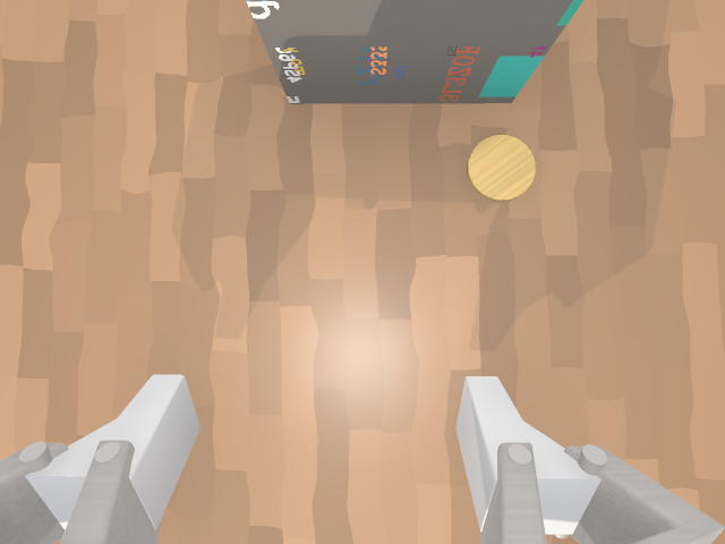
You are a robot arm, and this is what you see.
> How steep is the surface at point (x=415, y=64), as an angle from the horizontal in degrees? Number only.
90
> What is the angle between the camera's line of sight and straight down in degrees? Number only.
4
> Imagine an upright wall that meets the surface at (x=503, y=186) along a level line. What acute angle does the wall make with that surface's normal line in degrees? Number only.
0
